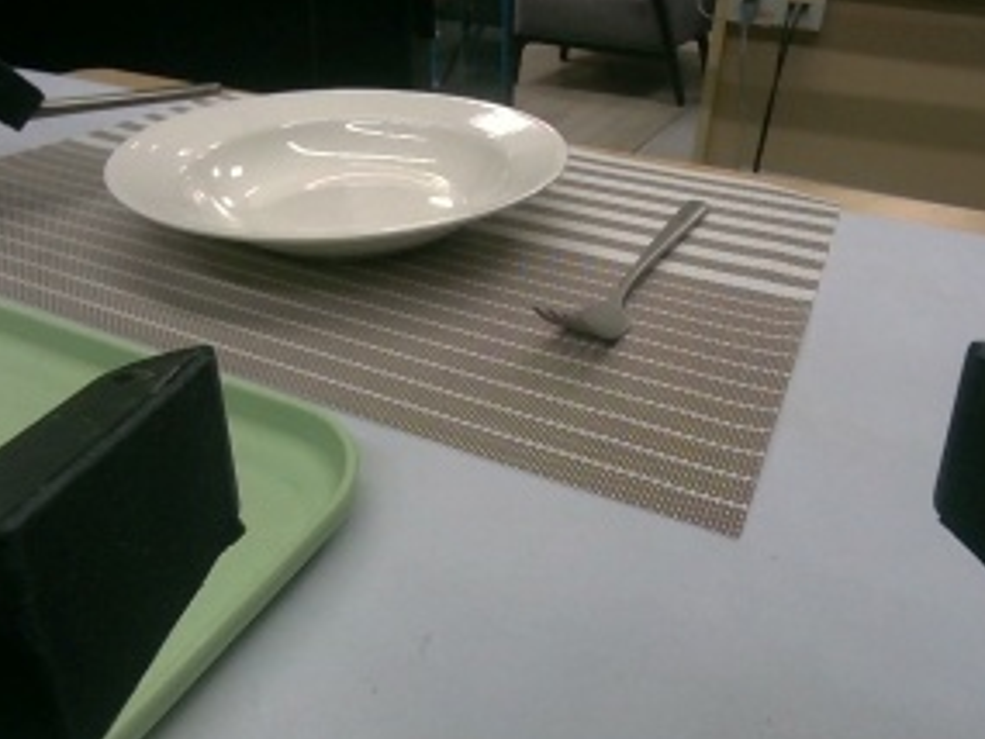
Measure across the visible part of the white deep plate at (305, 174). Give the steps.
Real span: about 20.1 cm
Opposite edges: (105, 172), (561, 172)
Apparent span = 561 - 105 = 456 px
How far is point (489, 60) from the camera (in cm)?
211.0
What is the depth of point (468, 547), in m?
0.205
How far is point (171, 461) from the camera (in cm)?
7.7
